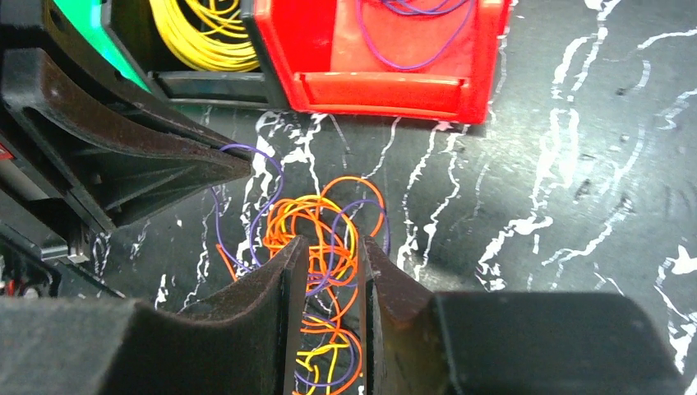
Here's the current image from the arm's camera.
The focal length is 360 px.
Operator: The red bin at [379, 86]: left or right of the hand?
Robot: Right
Operator: With 2 inches more along my pointing direction, would I still be short of the red bin at [379, 86]? Reply YES or NO.
Robot: YES
